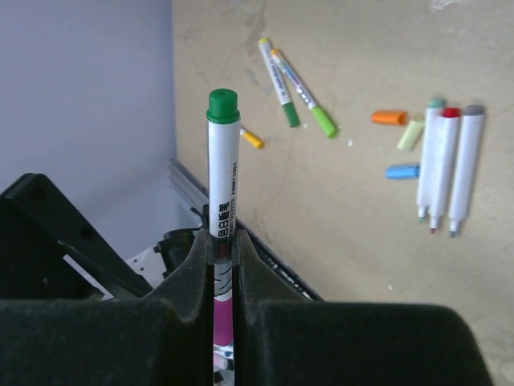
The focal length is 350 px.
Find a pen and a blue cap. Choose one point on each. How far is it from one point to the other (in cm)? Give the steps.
Pen: pixel (328, 128), depth ≈ 38.6 cm
Blue cap: pixel (400, 172), depth ≈ 32.4 cm
Offset in the image plane ≈ 7.3 cm
Depth offset = 38.6 − 32.4 = 6.2 cm
Straight-line distance = √(offset in the image plane² + depth offset²) = √(7.3² + 6.2²) = 9.6 cm
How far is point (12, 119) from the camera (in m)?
0.652
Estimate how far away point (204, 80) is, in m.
0.628
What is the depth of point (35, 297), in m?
0.190
